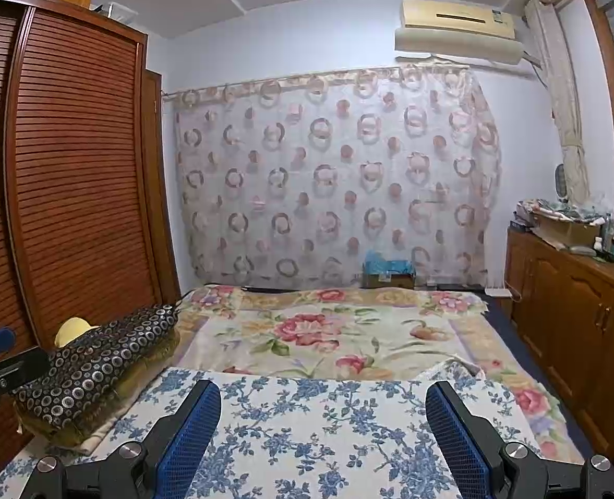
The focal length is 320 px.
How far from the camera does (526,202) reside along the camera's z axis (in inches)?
65.39

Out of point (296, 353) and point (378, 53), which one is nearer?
point (296, 353)

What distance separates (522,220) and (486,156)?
496 millimetres

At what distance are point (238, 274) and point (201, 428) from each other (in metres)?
2.351

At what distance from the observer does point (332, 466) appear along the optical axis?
28.6cm

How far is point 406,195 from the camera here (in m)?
2.074

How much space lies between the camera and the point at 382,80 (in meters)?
1.948

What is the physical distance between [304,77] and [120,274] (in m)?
1.707

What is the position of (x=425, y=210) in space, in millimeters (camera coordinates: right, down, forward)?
(783, -275, 2059)

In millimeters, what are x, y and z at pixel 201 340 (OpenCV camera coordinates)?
(-381, 314, 1089)

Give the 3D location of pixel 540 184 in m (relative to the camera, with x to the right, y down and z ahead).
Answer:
(1.626, -0.538, 1.845)

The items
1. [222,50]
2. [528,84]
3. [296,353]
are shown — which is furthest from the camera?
[222,50]

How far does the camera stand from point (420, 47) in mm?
1758

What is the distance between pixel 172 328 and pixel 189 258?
197.5cm

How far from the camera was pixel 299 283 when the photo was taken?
231.3 cm

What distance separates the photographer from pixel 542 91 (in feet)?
5.547

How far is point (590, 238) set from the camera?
121.9 centimetres

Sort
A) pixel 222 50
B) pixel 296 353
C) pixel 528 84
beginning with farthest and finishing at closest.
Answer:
pixel 222 50 → pixel 528 84 → pixel 296 353

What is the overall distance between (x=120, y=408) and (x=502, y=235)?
2.314 meters

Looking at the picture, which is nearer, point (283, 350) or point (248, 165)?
point (283, 350)

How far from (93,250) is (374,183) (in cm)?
169.0

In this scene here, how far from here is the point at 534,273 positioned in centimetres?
154.8

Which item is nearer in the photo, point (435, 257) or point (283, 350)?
point (283, 350)
